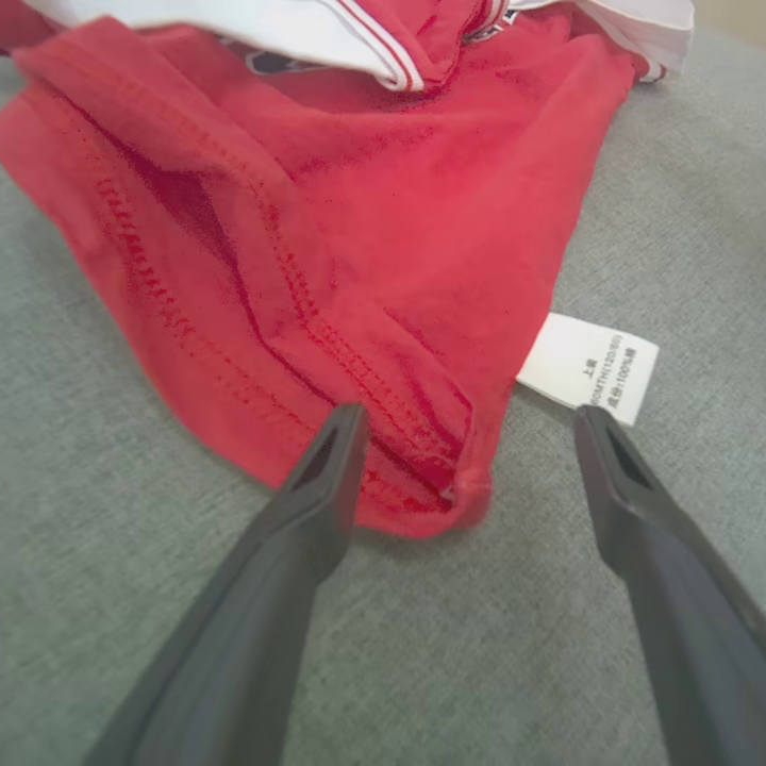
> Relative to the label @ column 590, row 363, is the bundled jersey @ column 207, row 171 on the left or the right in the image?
Left
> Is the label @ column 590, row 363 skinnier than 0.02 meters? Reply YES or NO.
NO
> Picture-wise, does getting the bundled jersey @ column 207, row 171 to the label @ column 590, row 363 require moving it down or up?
Down
